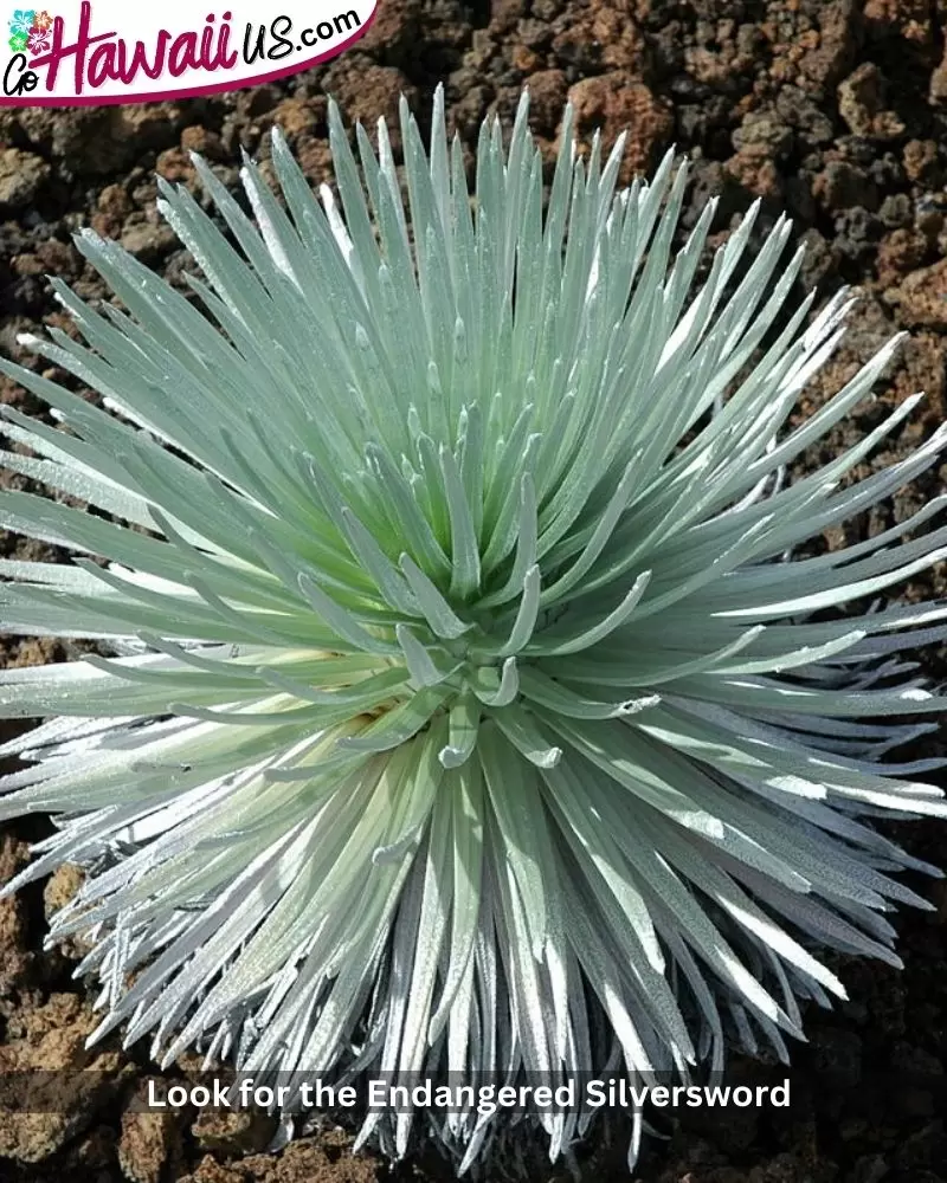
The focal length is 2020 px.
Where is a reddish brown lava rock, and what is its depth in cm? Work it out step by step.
Location: (623, 115)
Opposite edges: (578, 82), (663, 147)
Span in pixels = √((663 − 578)² + (147 − 82)²) = 107 px
True span ≈ 5.0 cm
Depth = focal length × true span / span in pixels = 2020 × 5.0 / 107 = 94.4 cm
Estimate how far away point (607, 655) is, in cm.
72.3
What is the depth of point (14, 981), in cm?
84.5
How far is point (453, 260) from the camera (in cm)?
71.6
